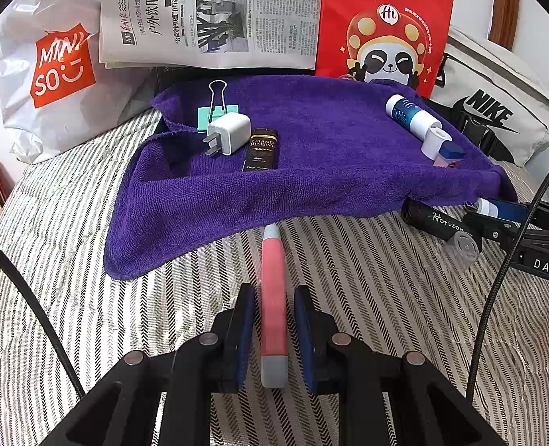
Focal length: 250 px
### what depth is the striped bed cover near column 79, row 273 at
A. 52.8 cm
B. 12.4 cm
C. 32.6 cm
D. 20.1 cm
B. 12.4 cm

### Estimate how far from the lens the dark labelled stick near column 262, row 150 is.
A. 18.8 cm
B. 30.3 cm
C. 48.8 cm
A. 18.8 cm

### Which of pixel column 434, row 49 and the white charger near column 228, row 134 is at the greater distance from the camera?
A. pixel column 434, row 49
B. the white charger near column 228, row 134
A. pixel column 434, row 49

### How far away does pixel column 384, row 117 sit from the point where this was shot?
A. 28.3 cm
B. 9.4 cm
C. 5.4 cm
D. 16.3 cm
A. 28.3 cm

### Find the distance between the dark labelled stick near column 262, row 150 and pixel column 228, row 116.
A. 7.4 cm
B. 12.2 cm
C. 4.5 cm
D. 2.7 cm
C. 4.5 cm

### From the camera, how far is pixel column 463, row 203?
A. 18.5 cm
B. 41.9 cm
C. 27.8 cm
A. 18.5 cm

